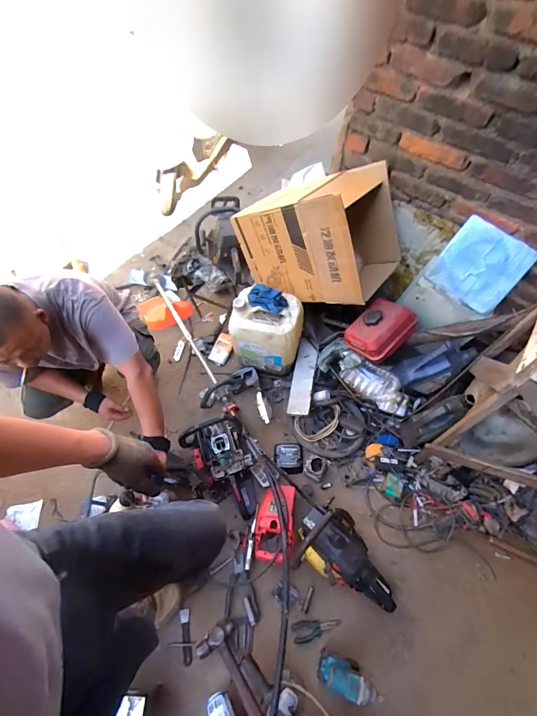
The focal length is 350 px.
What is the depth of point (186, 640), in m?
1.116
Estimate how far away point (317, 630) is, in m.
1.116
